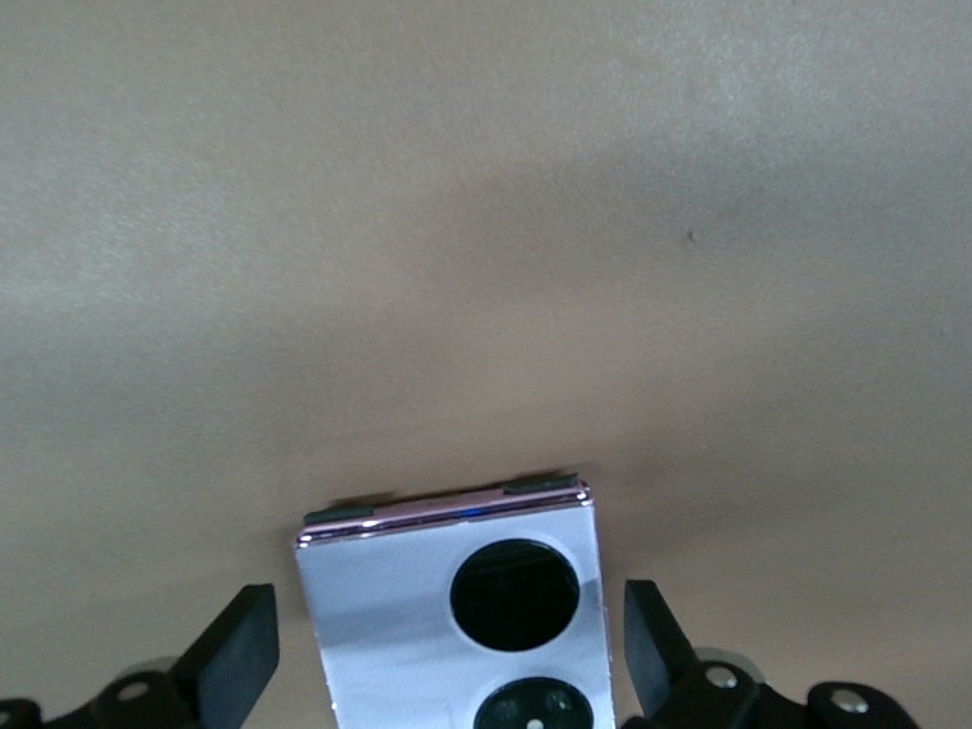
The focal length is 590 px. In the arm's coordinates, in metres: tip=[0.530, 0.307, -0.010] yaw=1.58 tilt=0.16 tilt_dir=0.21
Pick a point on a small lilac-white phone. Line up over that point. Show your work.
Small lilac-white phone: pixel (410, 608)
Spot straight below the gripper: (453, 593)
Error right in the image ≈ -0.010 m
Error up in the image ≈ 0.007 m (measured in the arm's xy plane; from this camera angle, the point appears below the landing spot)
Image right, in the arm's axes = (cos(yaw), sin(yaw)) = (cos(1.58), sin(1.58)) = (-0.009, 1.000)
Image up, in the arm's axes = (-sin(yaw), cos(yaw)) = (-1.000, -0.009)
Move = error right × image right + error up × image up = -0.010 × (-0.009, 1.000) + 0.007 × (-1.000, -0.009) = (-0.007, -0.010) m
New position = tip + move = (0.530, 0.307) + (-0.007, -0.010) = (0.523, 0.297) m
Distance to move = √((-0.007)² + (-0.010)²) = 0.012 m
Lined up already (within 0.02 m)? 0.012 < 0.02, so yes
